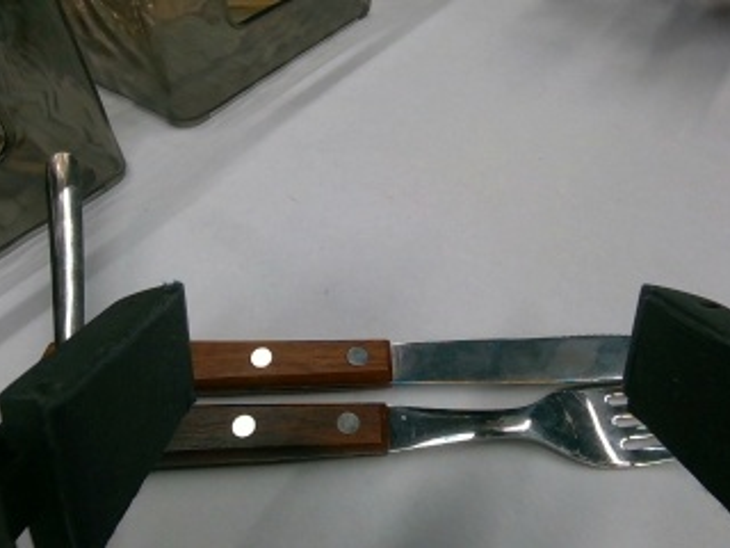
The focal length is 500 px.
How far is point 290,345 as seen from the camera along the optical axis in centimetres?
14.3

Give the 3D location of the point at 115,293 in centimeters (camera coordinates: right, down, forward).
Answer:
(-8.3, 0.6, 16.3)

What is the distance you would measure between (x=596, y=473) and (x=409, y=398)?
0.176ft

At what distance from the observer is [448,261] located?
178 mm

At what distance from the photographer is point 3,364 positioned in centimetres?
14.6

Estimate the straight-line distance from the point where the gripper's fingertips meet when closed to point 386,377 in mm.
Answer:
35

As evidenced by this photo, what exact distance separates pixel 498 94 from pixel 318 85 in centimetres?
9.0

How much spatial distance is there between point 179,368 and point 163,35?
15.5cm

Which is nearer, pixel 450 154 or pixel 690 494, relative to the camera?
pixel 690 494

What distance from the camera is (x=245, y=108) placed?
0.754ft

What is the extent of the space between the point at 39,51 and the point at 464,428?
0.167 m

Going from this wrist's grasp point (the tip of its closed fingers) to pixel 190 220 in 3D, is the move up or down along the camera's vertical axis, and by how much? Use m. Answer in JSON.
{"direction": "up", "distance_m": 0.027}

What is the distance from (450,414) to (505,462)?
0.063 feet

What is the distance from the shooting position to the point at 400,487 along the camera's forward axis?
0.128m

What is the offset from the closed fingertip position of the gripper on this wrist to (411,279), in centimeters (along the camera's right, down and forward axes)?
(0.7, -0.5, 5.9)

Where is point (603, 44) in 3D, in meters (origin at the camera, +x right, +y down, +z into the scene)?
(0.138, -0.133, 0.284)

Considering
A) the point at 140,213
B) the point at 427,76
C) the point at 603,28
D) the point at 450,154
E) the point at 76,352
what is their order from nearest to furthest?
the point at 76,352 < the point at 140,213 < the point at 450,154 < the point at 427,76 < the point at 603,28

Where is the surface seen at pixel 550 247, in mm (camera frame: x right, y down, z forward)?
(69, -10, 185)

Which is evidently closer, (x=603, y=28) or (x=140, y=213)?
(x=140, y=213)

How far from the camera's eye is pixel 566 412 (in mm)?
139

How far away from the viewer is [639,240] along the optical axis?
18.9cm

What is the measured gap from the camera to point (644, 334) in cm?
8.7

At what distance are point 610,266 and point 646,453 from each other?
0.070 metres

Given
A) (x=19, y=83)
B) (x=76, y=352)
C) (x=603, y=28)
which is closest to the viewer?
(x=76, y=352)

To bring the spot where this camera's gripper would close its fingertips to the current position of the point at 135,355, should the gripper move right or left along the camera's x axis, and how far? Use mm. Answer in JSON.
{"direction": "left", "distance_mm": 44}

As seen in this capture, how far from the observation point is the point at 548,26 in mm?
296

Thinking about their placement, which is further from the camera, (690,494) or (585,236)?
(585,236)
